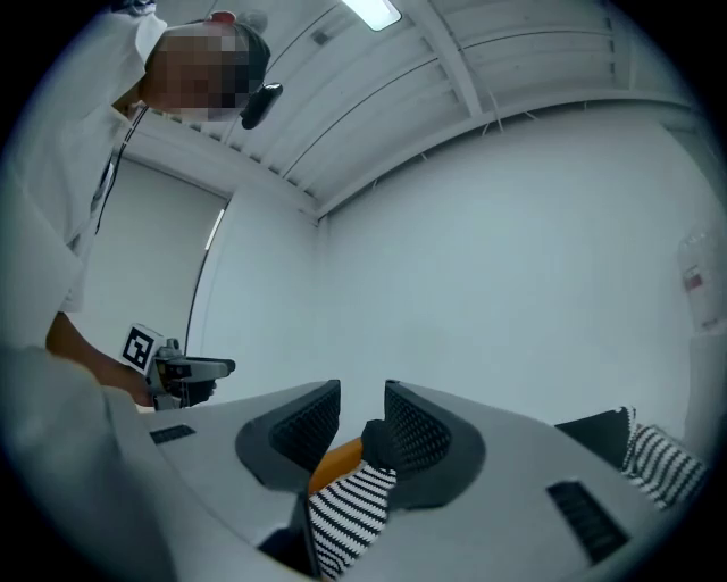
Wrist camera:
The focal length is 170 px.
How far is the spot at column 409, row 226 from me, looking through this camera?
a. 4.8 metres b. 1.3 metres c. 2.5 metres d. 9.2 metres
b
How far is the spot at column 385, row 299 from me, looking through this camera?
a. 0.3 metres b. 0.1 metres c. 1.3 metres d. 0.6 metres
c
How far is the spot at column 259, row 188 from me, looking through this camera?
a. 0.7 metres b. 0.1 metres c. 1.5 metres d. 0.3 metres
c
